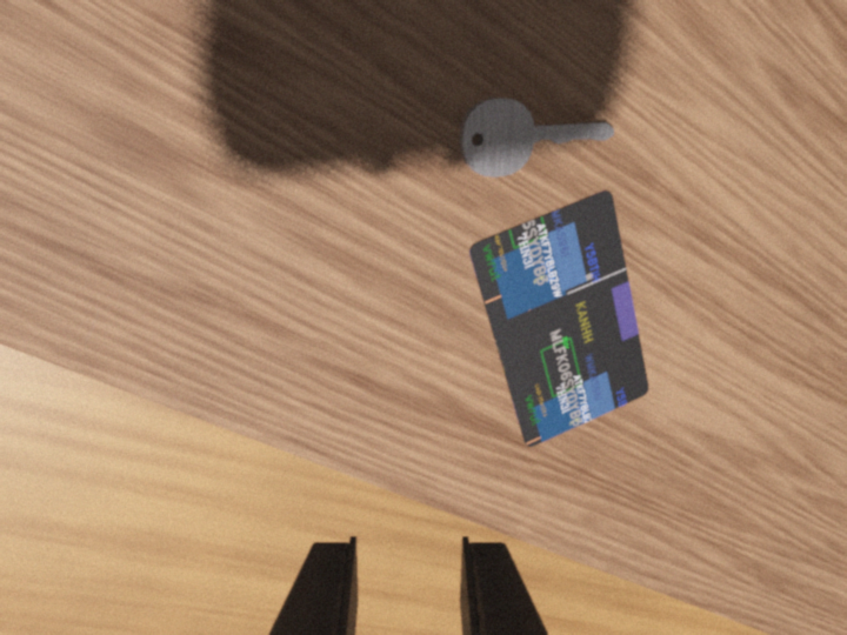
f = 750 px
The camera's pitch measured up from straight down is 27 degrees.
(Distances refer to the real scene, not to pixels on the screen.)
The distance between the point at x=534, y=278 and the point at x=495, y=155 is 46mm.
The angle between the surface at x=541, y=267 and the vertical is 90 degrees.
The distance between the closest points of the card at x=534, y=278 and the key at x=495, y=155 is 17mm.
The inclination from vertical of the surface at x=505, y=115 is 90 degrees.
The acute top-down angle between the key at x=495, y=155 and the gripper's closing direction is 1 degree.
